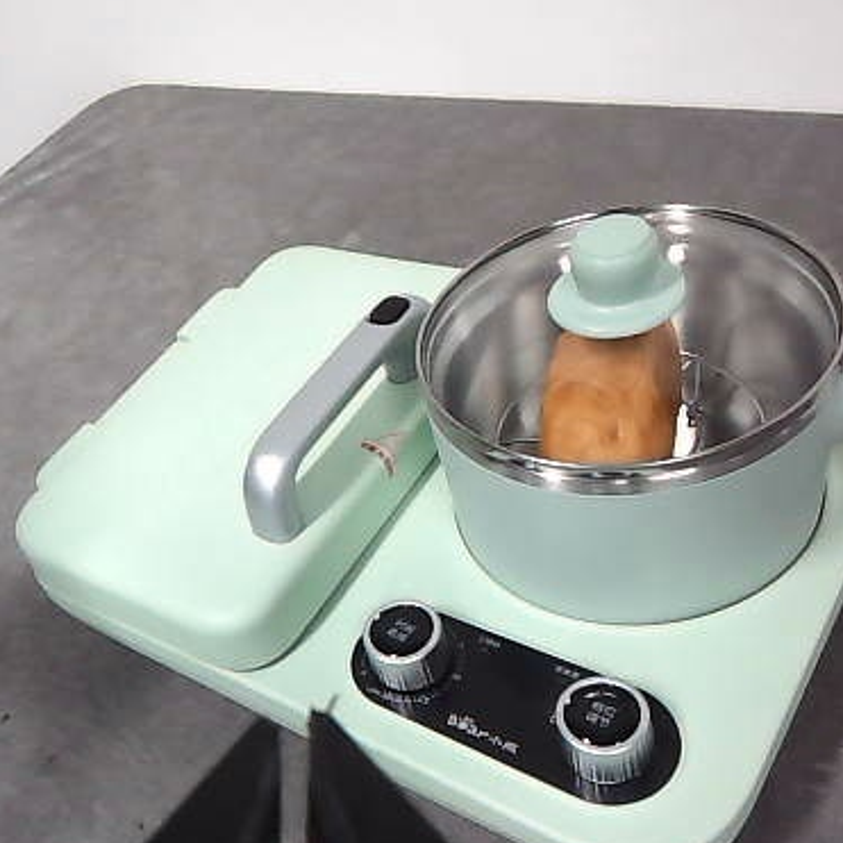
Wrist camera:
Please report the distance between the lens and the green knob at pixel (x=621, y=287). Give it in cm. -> 36.7 cm
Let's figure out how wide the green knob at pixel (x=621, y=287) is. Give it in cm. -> 4.2 cm
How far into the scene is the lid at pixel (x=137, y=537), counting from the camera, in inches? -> 18.8 in
